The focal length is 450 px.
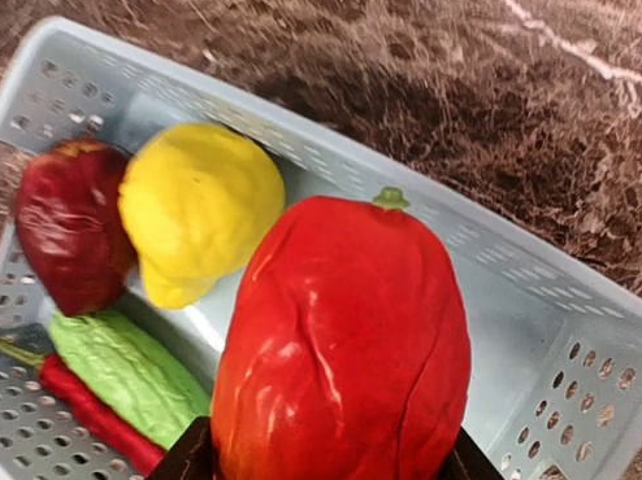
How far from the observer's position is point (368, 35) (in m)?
0.217

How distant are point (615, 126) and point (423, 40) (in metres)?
0.112

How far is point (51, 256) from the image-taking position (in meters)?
0.172

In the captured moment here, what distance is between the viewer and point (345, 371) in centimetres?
7.0

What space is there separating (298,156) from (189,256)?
59 mm

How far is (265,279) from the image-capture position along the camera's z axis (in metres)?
0.076

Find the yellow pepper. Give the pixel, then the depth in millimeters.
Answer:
(199, 213), 159 millimeters

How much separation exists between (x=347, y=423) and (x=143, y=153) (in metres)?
0.141

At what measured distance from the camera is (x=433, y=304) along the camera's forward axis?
77 mm

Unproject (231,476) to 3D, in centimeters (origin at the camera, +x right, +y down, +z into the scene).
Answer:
(-1.6, 4.4, 7.3)

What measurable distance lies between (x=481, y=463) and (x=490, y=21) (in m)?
0.215

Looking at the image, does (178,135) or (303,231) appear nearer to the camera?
(303,231)

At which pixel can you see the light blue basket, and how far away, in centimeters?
(569, 330), 18.4 centimeters

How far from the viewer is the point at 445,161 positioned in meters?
0.208

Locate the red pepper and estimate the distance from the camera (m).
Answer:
(342, 343), 0.071 m

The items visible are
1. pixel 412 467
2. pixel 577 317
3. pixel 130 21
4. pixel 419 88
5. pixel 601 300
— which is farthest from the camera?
pixel 130 21

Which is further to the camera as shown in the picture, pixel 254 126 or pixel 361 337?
pixel 254 126

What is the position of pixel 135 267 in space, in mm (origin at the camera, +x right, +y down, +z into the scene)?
(-88, 14, 199)

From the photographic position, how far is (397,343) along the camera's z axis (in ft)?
0.240

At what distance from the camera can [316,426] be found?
68mm
